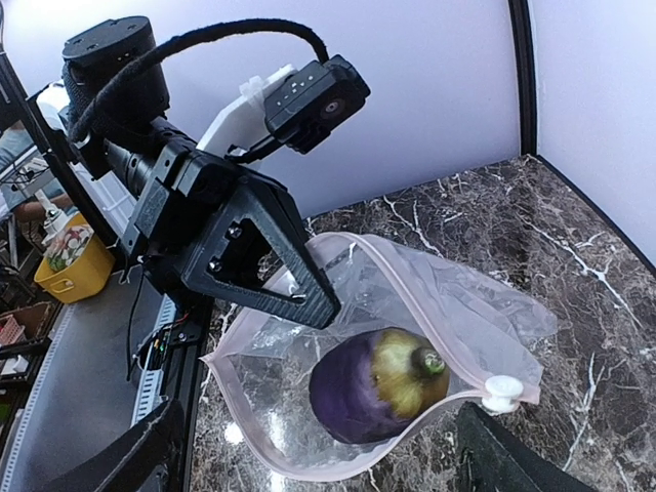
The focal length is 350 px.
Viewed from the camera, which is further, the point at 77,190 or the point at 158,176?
the point at 77,190

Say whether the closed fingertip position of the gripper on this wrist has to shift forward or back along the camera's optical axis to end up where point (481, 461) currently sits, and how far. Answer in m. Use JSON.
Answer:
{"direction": "back", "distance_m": 0.019}

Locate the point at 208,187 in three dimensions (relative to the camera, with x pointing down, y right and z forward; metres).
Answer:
(-0.028, -0.051, 0.156)

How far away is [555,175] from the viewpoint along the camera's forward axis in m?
0.578

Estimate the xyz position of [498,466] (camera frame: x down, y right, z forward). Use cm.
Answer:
(5.2, 4.3, 6.5)

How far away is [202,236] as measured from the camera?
0.173m

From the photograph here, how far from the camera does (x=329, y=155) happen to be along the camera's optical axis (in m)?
0.693

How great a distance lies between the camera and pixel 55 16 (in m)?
0.439

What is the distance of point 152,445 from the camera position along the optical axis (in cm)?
7.2

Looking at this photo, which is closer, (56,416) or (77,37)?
(77,37)

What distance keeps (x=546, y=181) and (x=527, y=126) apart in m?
0.158

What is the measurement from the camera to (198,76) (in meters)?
0.565

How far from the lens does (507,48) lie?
1.867 feet

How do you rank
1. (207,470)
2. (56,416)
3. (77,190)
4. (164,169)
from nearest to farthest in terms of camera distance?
(164,169)
(207,470)
(56,416)
(77,190)

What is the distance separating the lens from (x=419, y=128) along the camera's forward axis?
668mm

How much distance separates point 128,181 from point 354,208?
1.753 ft

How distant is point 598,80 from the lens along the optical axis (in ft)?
1.306

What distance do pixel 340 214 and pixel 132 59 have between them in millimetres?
564

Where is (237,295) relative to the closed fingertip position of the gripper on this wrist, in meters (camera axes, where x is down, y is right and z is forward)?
(-0.027, -0.041, 0.079)

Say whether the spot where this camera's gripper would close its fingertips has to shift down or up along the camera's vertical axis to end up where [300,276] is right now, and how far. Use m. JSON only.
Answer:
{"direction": "up", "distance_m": 0.038}

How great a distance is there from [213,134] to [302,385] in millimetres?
355

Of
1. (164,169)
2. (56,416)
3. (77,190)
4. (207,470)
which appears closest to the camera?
(164,169)

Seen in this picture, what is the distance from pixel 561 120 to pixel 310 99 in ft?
2.106

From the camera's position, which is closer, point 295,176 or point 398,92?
point 398,92

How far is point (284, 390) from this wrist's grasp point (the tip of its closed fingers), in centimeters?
37.1

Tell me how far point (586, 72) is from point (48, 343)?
1.272m

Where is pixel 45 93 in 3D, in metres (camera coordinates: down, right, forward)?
(-0.197, -0.352, 0.328)
